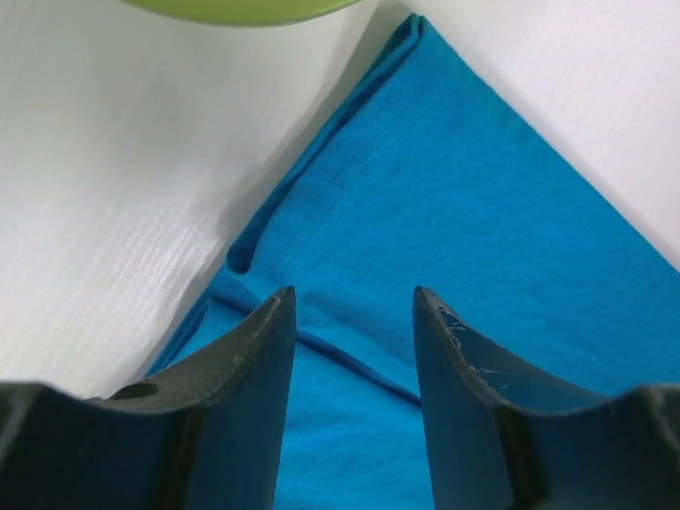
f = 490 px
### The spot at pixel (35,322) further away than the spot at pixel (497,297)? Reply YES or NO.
NO

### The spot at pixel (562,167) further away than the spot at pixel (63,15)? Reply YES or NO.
YES

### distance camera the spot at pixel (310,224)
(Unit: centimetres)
Its depth is about 19.3 cm.

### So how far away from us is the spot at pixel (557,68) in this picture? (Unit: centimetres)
Close to 20.1 cm.

